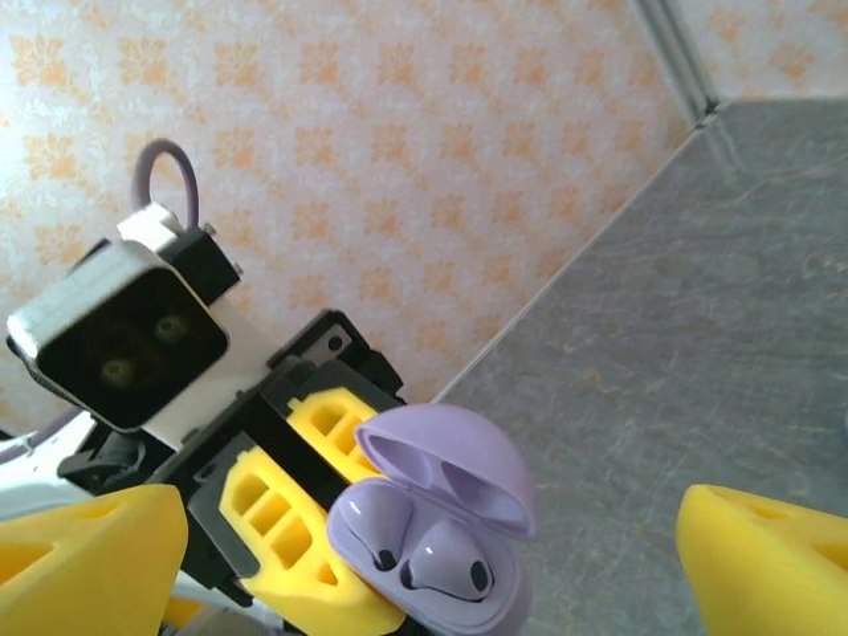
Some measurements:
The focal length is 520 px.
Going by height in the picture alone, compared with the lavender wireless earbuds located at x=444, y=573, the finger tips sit higher.
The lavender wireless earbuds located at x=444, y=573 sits 0.017 m from the gripper's fingertips.
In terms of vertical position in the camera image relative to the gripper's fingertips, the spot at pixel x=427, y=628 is further down.
